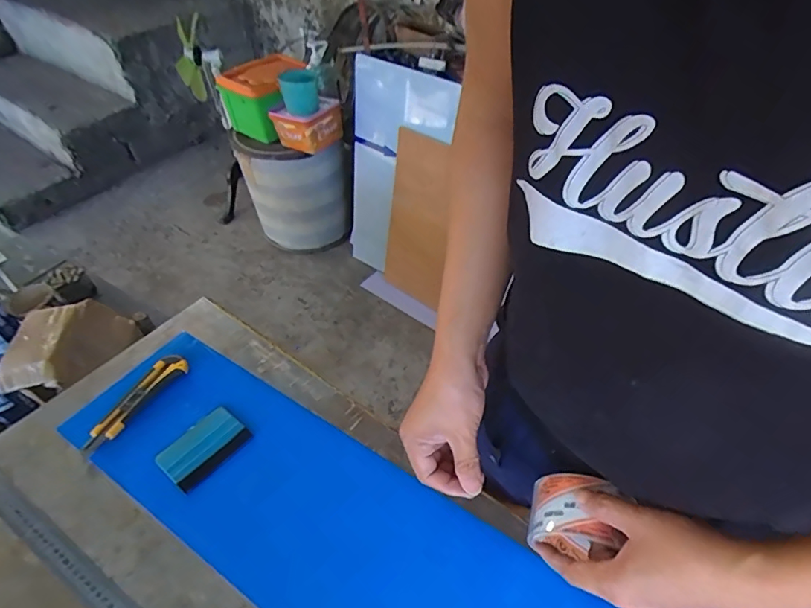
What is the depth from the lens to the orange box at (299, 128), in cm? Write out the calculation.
Edge pixels: (269, 116), (342, 116)
Actual size across the view ~ 25.3 cm
Size in the image = 342 - 269 = 73 px
Focal length ~ 490 px
Depth = focal length * actual size / size in the image = 490 * 25.3 / 73 = 169.8 cm
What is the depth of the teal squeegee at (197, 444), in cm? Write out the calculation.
Edge pixels: (168, 478), (238, 418)
Actual size across the view ~ 11.6 cm
Size in the image = sqrt((238 - 168)**2 + (478 - 418)**2) = 92 px
Depth = focal length * actual size / size in the image = 490 * 11.6 / 92 = 61.8 cm
